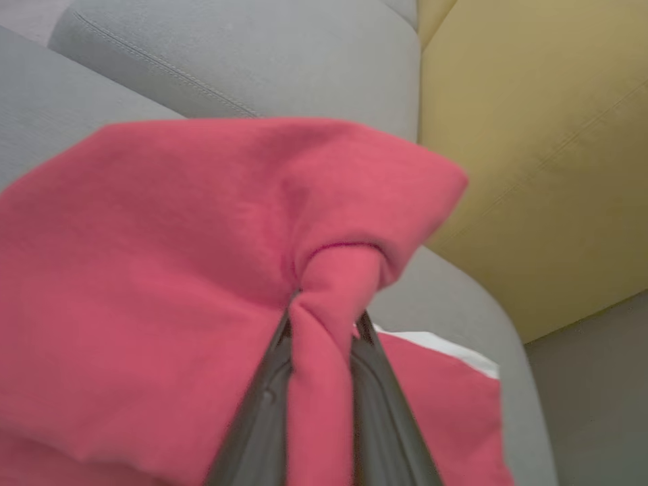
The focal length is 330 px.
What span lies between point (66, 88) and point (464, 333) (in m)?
0.426

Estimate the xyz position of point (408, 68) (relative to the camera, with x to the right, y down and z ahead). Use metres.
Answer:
(0.242, -0.497, 0.985)

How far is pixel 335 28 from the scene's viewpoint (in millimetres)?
817

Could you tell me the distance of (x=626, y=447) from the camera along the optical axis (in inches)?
15.99

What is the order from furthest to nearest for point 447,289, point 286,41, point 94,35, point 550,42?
1. point 286,41
2. point 550,42
3. point 94,35
4. point 447,289

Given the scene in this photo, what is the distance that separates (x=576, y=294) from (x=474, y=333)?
265 mm

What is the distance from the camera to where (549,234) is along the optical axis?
43.0 cm

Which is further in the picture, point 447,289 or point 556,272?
point 556,272

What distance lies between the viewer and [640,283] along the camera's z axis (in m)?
0.452

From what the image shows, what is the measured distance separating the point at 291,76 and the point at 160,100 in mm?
202

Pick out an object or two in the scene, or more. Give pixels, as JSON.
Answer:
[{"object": "garment", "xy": [171, 271]}]

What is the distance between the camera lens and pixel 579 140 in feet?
1.226

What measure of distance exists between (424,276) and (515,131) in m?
0.247

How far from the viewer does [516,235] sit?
0.446 m

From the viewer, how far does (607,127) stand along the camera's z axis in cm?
35.7

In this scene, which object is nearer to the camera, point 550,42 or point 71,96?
point 71,96

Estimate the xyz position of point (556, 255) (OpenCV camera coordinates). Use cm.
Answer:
(31.3, 1.7, 44.5)

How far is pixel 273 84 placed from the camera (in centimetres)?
49.8
